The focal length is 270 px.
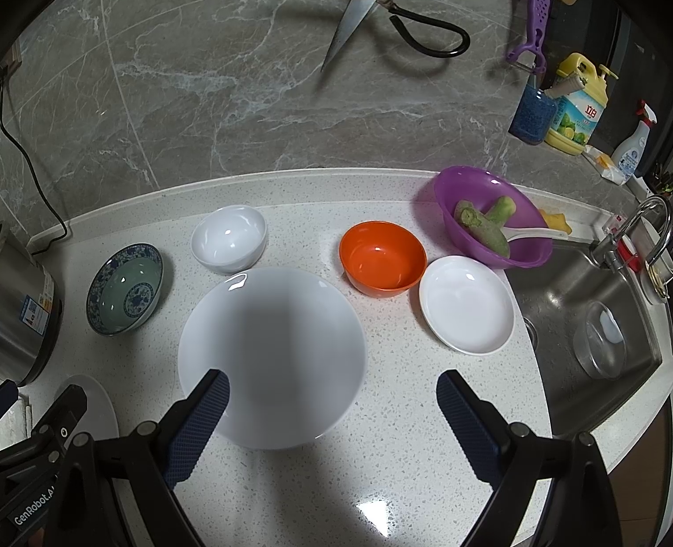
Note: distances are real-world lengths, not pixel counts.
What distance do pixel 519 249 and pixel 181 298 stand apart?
0.519 m

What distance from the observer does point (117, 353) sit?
0.905 ft

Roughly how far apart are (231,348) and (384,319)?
0.633 ft

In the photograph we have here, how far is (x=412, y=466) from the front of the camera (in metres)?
0.228

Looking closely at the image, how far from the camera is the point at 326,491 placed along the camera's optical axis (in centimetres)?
21.1

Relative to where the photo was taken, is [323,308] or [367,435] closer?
[367,435]

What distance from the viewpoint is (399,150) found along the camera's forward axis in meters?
0.387

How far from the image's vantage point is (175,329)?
12.07 inches

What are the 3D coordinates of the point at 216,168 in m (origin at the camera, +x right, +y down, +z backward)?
(-0.187, -0.169, -0.372)

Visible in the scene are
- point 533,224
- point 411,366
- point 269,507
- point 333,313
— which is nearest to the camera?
point 269,507

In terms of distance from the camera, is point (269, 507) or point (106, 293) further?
point (106, 293)

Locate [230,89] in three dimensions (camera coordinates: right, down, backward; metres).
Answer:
(-0.135, -0.244, -0.272)

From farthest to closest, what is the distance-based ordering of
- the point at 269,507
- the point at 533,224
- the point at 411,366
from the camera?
the point at 533,224
the point at 411,366
the point at 269,507

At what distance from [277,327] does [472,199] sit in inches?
15.16

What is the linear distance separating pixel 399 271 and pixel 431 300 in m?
0.059

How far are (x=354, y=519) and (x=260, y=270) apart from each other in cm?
32.5

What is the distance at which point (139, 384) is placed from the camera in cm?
25.7

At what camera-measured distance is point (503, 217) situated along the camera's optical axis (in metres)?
0.385

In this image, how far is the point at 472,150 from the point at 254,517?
600 millimetres

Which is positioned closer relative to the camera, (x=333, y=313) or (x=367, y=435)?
(x=367, y=435)

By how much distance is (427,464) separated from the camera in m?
0.229

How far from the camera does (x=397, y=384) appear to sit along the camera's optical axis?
28.3cm

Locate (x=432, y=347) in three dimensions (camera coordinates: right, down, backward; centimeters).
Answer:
(12.0, 9.0, -31.1)
